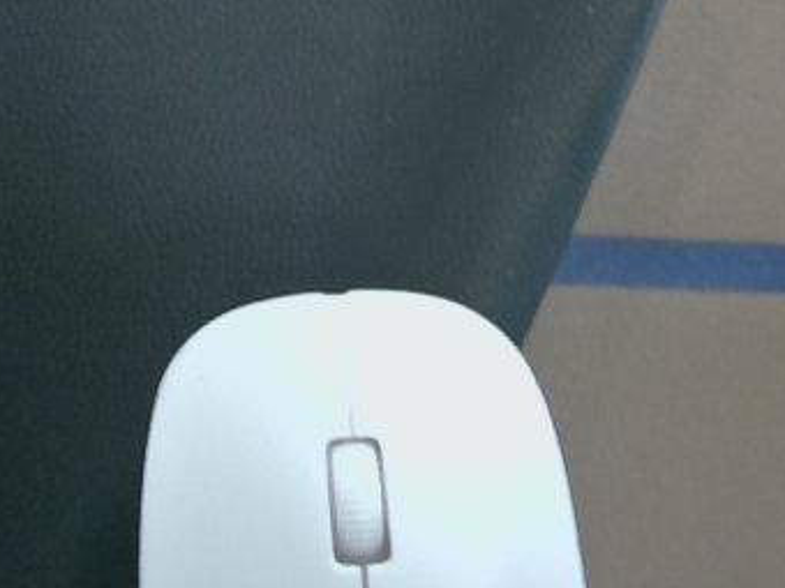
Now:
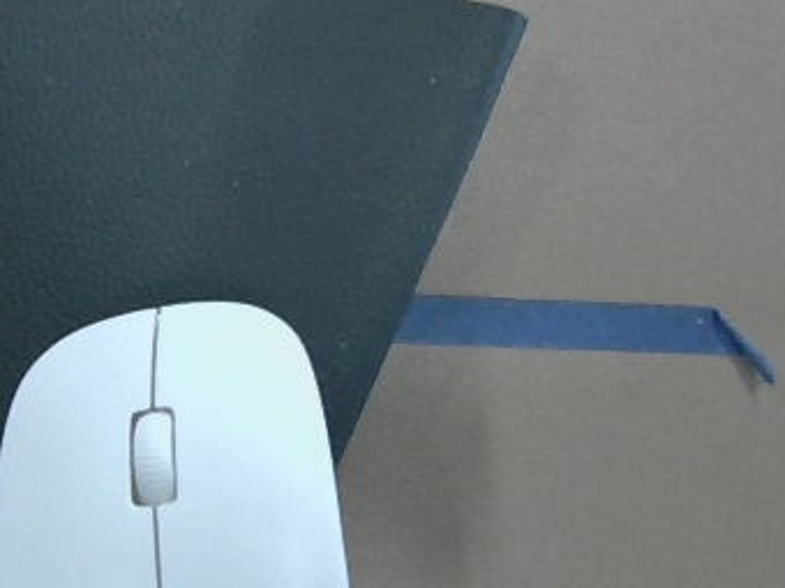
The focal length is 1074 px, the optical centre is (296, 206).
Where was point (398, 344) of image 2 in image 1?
[555, 286]
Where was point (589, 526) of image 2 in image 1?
[757, 469]
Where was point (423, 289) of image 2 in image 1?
[580, 229]
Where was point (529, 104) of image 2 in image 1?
[681, 42]
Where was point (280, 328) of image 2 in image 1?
moved
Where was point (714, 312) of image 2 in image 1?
out of view
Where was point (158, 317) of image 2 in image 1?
moved
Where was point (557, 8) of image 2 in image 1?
out of view
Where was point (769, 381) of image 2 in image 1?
out of view
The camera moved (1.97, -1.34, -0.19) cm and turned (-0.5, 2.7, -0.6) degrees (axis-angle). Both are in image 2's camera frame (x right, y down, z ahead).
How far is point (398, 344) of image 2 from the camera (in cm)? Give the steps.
Same point in image 1: (555, 286)
Lens distortion: small
Without the rotation = (555, 286) rotated by (0.5, -2.7, 0.6) degrees = (501, 278)
Shift in x = 501 − 398 = 103 px
Pixels from centre = 501 − 296 = 205 px
Depth = (focal length × move right − pixels from centre × move ahead) / shift = (1074 × 1.97 − 205 × (-0.19)) / 103 = (2115.78 − (-38.95)) / 103 = 2154.73 / 103 = 20.9 cm
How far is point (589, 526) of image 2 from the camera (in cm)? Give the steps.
Same point in image 1: (757, 469)
Lens distortion: small
Without the rotation = (757, 469) rotated by (0.5, -2.7, 0.6) degrees = (695, 459)
Shift in x = 695 − 589 = 106 px
Pixels from centre = 695 − 296 = 399 px
Depth = (focal length × move right − pixels from centre × move ahead) / shift = (1074 × 1.97 − 399 × (-0.19)) / 106 = (2115.78 − (-75.81)) / 106 = 2191.59 / 106 = 20.7 cm
